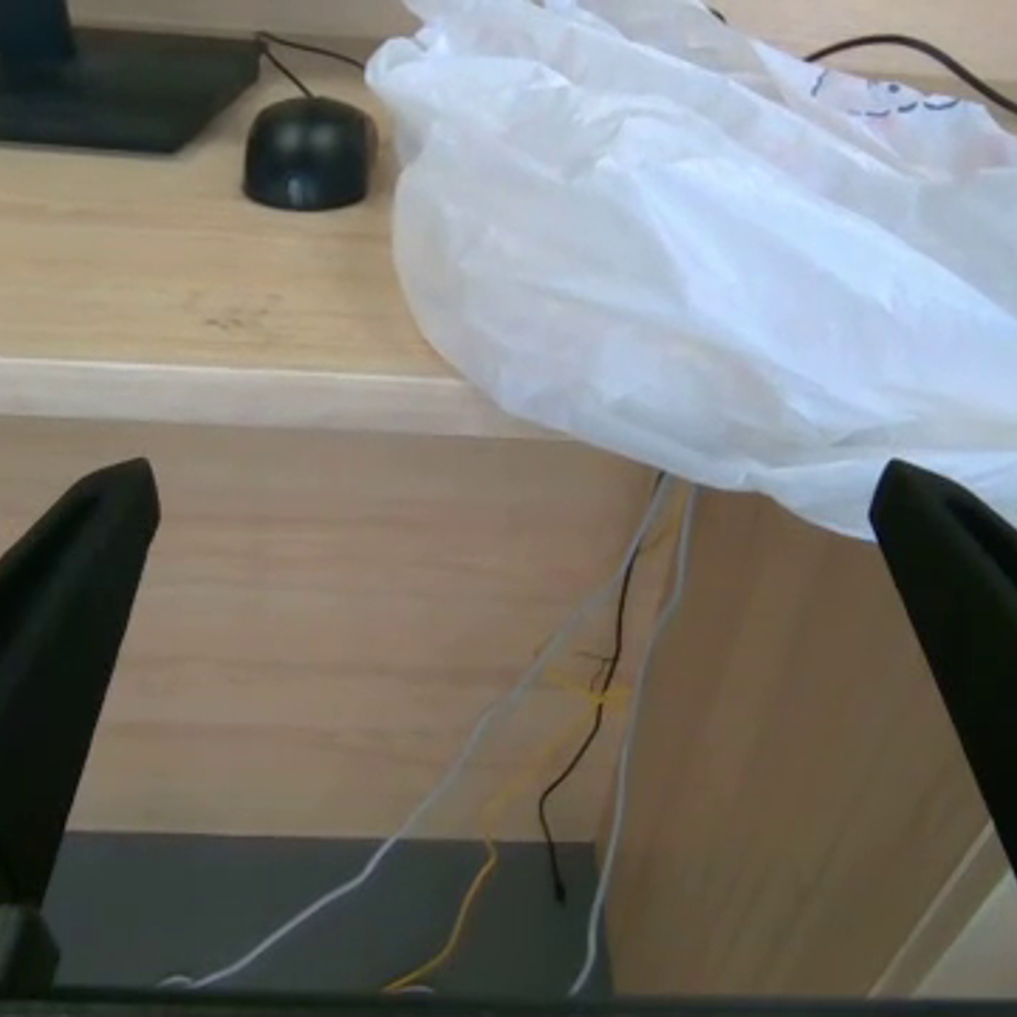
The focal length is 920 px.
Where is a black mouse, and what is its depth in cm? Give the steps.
Location: (314, 139)
Endpoints: (247, 148), (373, 160)
Size in pixels = √((373 - 247)² + (160 - 148)²) = 127 px
Physical size ≈ 5.0 cm
Distance = focal length · physical size / size in pixels = 920 · 5.0 / 127 = 36.2 cm
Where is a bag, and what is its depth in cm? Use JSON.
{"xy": [752, 266], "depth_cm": 20.4}
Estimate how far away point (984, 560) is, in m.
0.105
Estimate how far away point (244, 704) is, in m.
0.988
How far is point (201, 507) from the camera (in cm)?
84.3
